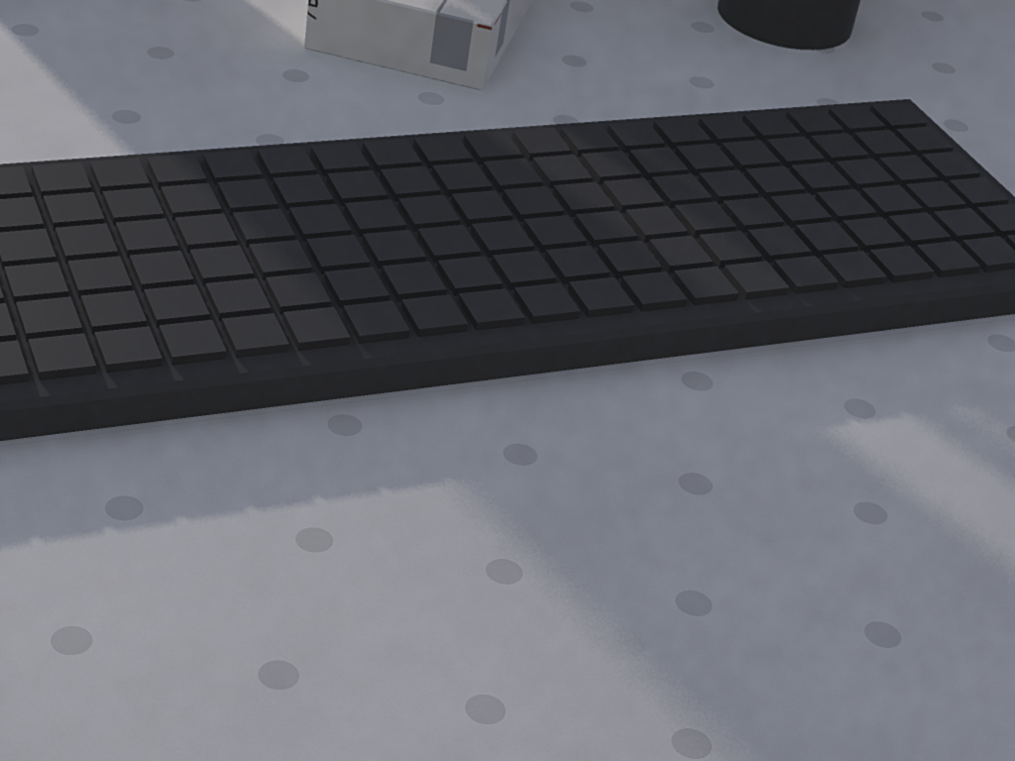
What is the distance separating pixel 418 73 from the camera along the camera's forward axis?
0.750m

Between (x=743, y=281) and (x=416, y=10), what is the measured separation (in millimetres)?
188

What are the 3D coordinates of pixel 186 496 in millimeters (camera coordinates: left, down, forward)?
(89, 32, 531)

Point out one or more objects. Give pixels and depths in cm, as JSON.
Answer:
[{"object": "keyboard", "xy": [478, 257], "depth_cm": 62.0}]

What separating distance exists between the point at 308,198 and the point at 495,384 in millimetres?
96

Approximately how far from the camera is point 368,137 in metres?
0.707

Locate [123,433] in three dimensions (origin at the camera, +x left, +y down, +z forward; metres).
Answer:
(0.110, 0.015, 0.550)

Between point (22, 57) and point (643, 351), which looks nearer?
point (643, 351)

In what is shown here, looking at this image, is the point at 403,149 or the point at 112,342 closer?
the point at 112,342

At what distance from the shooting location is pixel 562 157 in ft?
2.233

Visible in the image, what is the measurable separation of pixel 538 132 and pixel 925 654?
25.8cm

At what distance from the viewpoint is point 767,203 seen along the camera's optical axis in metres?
0.674

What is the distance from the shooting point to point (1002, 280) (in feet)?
2.166

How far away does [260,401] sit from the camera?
56.4 centimetres

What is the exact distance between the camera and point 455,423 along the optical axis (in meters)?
0.575

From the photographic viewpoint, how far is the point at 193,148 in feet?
2.241

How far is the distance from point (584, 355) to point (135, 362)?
0.140 meters

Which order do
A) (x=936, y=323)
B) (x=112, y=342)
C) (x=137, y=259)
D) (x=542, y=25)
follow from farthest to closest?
(x=542, y=25) > (x=936, y=323) > (x=137, y=259) > (x=112, y=342)
